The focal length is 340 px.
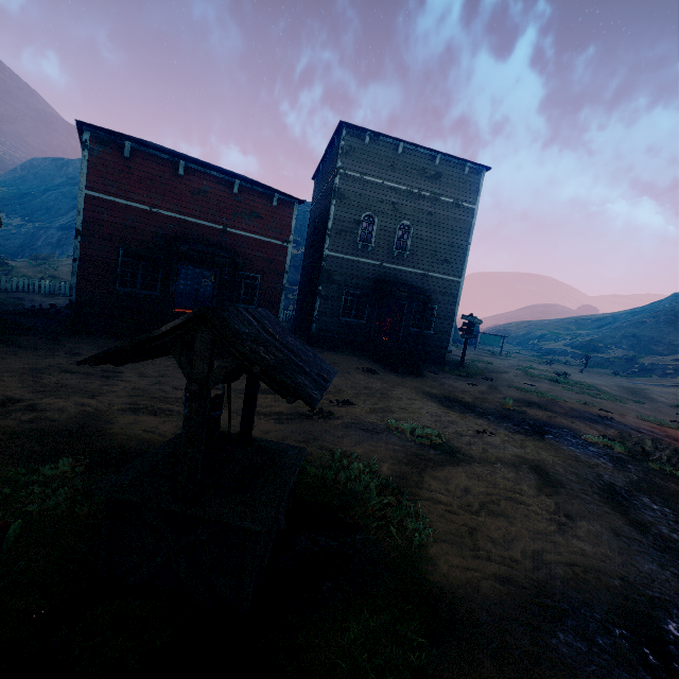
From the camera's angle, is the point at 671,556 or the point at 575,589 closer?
the point at 575,589

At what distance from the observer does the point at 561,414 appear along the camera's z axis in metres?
12.2

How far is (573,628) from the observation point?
310cm

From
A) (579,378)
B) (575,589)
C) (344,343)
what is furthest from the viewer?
(579,378)

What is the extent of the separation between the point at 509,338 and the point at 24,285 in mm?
67505

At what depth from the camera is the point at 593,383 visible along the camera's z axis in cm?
2441

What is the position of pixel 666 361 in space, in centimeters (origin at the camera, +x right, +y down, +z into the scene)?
(3513, 233, 3644)

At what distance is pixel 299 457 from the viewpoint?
376 centimetres

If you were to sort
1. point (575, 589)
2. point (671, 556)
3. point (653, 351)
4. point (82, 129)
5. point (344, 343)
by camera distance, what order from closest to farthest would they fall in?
point (575, 589) → point (671, 556) → point (82, 129) → point (344, 343) → point (653, 351)

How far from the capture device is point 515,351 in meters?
51.8

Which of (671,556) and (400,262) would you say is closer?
(671,556)

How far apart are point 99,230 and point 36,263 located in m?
27.1

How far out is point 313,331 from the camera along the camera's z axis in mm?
17266

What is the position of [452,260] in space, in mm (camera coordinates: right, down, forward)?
(6235, -4362, 18734)

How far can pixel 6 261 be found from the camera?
29.3 m

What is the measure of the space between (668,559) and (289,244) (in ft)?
50.3

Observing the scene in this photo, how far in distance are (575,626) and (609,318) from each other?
75366 millimetres

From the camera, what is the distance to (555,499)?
18.0ft

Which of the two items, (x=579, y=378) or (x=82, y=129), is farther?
(x=579, y=378)

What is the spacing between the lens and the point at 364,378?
12.7 metres

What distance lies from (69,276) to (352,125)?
26605 mm

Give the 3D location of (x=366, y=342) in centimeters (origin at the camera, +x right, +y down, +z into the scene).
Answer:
(144, 14, 1808)

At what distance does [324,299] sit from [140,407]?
11786 mm
